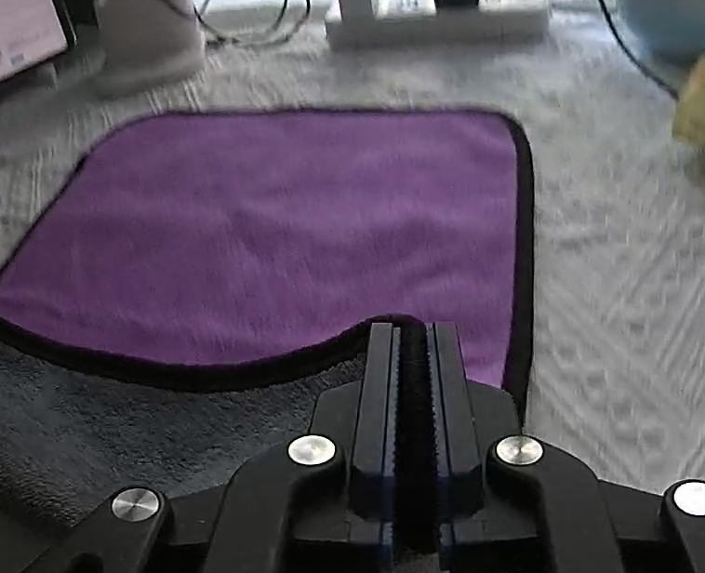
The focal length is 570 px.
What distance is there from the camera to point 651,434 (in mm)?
189

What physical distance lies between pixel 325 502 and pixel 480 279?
0.615ft

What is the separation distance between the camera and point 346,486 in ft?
0.267

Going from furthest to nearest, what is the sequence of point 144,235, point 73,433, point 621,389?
point 144,235
point 621,389
point 73,433

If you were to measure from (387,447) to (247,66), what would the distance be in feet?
1.459

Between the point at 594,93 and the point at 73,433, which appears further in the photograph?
the point at 594,93

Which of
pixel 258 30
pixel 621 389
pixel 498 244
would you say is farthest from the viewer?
pixel 258 30

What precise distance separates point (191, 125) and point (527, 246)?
10.19 inches

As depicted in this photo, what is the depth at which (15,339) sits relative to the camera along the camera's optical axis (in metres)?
0.184

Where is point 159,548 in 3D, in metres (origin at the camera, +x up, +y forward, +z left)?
(-0.036, 0.069, 0.026)

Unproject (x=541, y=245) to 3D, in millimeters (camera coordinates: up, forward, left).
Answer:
(19, 267, -91)

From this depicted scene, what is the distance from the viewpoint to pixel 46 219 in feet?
1.107

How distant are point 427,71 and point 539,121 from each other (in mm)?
112

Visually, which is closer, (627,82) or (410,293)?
(410,293)

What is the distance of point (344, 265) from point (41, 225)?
0.686 ft

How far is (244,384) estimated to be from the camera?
0.160 meters

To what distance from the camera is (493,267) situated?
25.6 centimetres

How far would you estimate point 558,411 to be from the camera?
0.674ft

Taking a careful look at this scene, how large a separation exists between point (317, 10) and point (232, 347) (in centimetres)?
40.8

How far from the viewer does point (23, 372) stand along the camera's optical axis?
172mm

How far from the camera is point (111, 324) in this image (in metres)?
0.266

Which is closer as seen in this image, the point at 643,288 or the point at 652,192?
the point at 643,288

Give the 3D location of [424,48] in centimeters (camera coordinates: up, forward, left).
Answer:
(19.4, 43.9, -5.8)
